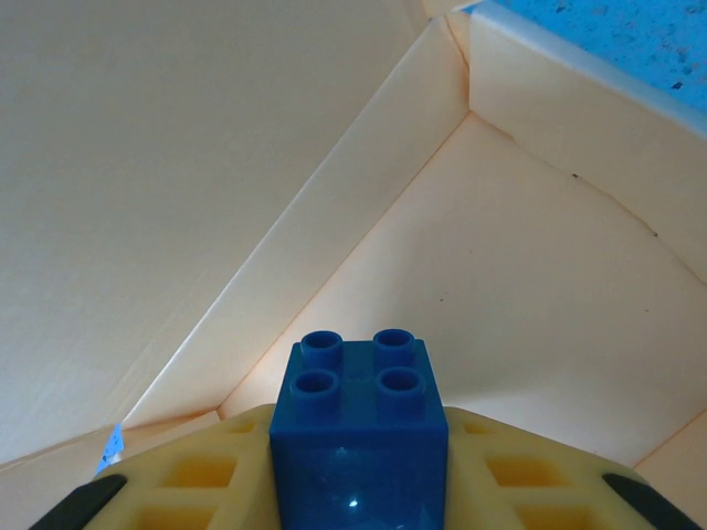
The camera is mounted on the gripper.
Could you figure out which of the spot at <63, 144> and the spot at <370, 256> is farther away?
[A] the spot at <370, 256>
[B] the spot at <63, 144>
A
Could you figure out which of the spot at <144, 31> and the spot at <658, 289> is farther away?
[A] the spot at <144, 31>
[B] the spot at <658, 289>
B
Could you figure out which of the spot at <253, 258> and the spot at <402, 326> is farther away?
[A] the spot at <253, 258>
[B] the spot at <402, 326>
B
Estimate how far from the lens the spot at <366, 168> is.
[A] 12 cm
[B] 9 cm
A
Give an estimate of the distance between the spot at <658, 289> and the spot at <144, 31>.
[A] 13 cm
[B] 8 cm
A
